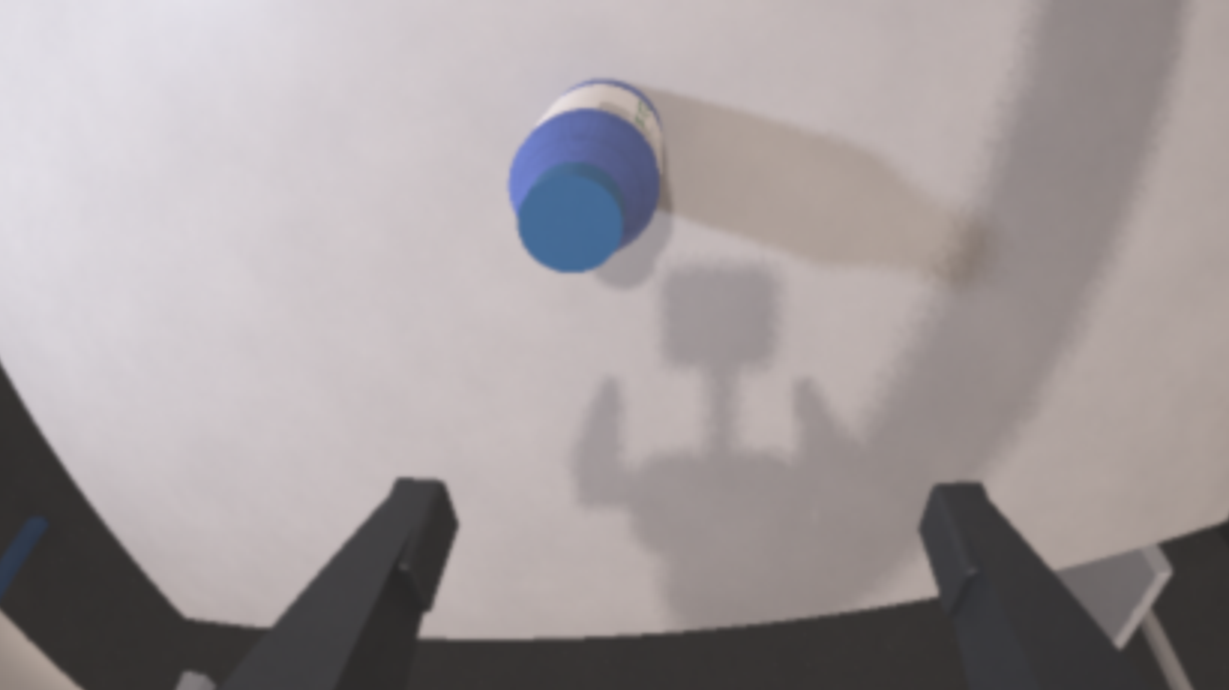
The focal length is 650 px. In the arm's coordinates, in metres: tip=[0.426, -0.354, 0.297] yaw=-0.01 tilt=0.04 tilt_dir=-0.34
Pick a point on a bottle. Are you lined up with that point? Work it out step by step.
Bottle: at (586, 166)
Spot straight below the gripper: (675, 156)
Offset right in the image ≈ -0.026 m
Offset up in the image ≈ 0.025 m
Image right, in the arm's axes = (cos(yaw), sin(yaw)) = (cos(-0.01), sin(-0.01)) = (1.000, -0.010)
Image up, in the arm's axes = (-sin(yaw), cos(yaw)) = (0.010, 1.000)
Move = offset right * image right + offset up * image up = -0.026 * (1.000, -0.010) + 0.025 * (0.010, 1.000) = (-0.026, 0.025) m
New position = tip + move = (0.426, -0.354) + (-0.026, 0.025) = (0.400, -0.329) m
Length of the move = sqrt((-0.026)^2 + 0.025^2) = 0.036 m
Lined up (within 0.02 m)? 0.036 >= 0.02, so no
